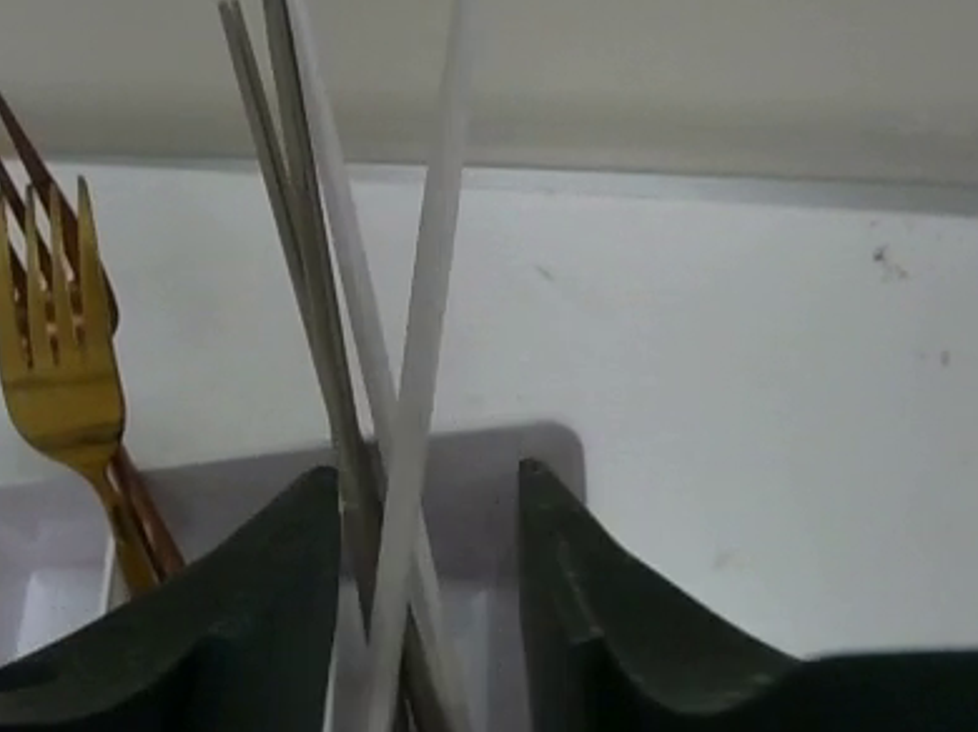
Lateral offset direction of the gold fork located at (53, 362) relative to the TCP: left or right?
left
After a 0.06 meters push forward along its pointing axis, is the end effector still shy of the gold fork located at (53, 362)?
no
